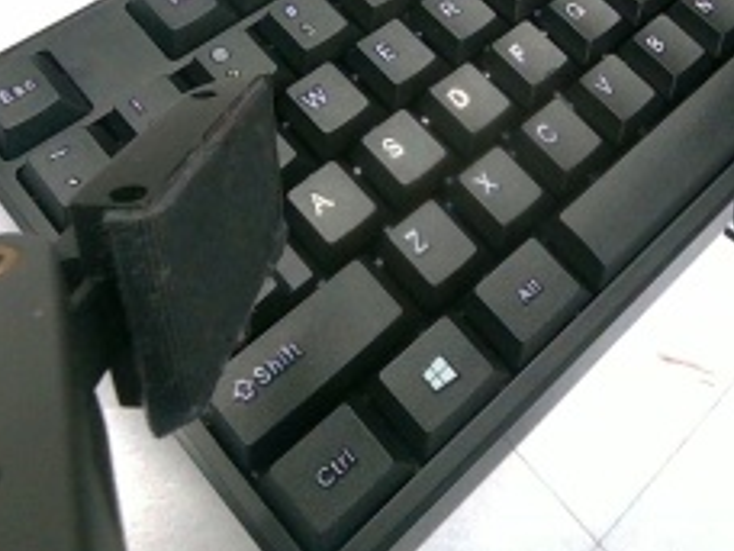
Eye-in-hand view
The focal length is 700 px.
How wide is the Ctrl key at (336,475), so I know how far to open the claw? A rough figure will do. ~2 centimeters
Please give distance of the keyboard at (516,4) from the Ctrl key at (336,475). A rough figure will do. ~11 centimeters
Which is at a greater distance from the camera, the keyboard or the Ctrl key at (336,475)? the keyboard
